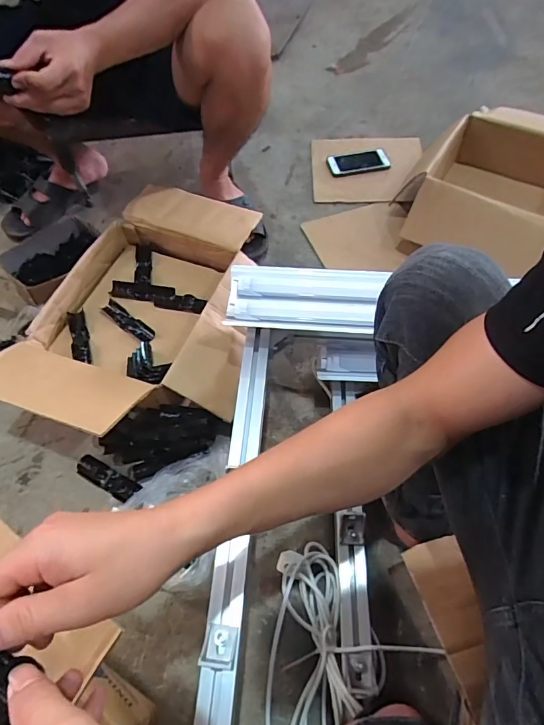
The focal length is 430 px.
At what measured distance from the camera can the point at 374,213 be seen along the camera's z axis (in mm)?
1071

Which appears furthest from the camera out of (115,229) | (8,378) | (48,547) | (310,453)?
(115,229)

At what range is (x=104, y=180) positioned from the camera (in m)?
1.203

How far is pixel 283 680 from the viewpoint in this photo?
2.000ft

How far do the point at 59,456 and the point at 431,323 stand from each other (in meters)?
0.686

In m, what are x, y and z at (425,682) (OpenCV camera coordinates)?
(0.211, 0.442, 0.600)

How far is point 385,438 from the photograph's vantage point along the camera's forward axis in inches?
14.19

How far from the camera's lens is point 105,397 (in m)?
0.648

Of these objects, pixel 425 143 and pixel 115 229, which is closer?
pixel 115 229

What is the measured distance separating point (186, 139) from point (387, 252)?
68.8 centimetres

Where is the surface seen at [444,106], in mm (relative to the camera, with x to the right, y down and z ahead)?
(518, -770, 1306)

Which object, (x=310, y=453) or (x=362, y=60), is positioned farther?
(x=362, y=60)

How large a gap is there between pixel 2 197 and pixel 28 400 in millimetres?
857

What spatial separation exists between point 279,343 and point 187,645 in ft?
1.554

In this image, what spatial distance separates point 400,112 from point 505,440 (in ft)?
3.997

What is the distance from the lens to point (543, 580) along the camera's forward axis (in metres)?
0.362

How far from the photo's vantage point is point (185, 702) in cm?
59.4

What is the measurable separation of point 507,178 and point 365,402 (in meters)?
1.008

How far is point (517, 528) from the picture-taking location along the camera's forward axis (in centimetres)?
38.9

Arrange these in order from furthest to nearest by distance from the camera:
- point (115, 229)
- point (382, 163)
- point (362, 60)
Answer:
point (362, 60)
point (382, 163)
point (115, 229)

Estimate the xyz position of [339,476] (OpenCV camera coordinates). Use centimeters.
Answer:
(5.3, 9.1, 34.5)

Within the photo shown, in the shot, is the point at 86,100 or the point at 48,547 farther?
the point at 86,100

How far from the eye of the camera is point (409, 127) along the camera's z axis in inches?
50.54
